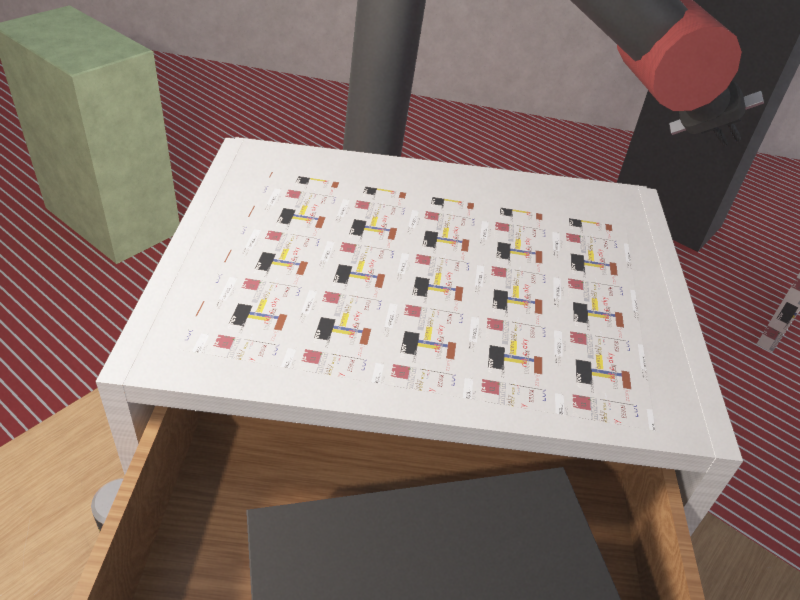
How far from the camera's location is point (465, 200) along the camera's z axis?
1.953 feet

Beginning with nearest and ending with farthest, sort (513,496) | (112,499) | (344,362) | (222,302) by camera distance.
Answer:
1. (513,496)
2. (344,362)
3. (222,302)
4. (112,499)

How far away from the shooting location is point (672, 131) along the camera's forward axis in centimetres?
87.6

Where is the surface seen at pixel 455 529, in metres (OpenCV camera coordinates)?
(0.031, 0.127, 0.398)

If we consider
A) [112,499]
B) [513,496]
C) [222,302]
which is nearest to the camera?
[513,496]

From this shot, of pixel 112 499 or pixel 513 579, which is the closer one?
pixel 513 579

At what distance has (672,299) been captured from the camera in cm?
52.3

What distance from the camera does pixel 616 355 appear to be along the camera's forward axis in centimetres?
47.6

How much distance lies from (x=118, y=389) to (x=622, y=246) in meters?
0.383

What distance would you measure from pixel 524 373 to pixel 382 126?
16.06 inches

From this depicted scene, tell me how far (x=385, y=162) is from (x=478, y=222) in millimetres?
110

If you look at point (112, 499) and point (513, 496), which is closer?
point (513, 496)

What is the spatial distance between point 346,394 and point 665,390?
0.203m

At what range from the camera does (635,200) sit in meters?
0.617

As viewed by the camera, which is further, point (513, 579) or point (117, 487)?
point (117, 487)

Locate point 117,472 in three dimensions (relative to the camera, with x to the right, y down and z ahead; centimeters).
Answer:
(-34.5, 21.1, 87.6)

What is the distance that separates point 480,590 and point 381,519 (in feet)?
0.213

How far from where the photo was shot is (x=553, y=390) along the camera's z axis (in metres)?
0.448

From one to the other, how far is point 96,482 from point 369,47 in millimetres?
598

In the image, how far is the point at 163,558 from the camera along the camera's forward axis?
45.4cm

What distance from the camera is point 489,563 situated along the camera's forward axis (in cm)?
38.5

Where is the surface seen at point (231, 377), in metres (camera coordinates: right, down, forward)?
(-0.102, 0.047, 0.434)

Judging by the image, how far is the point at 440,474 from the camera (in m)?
0.517
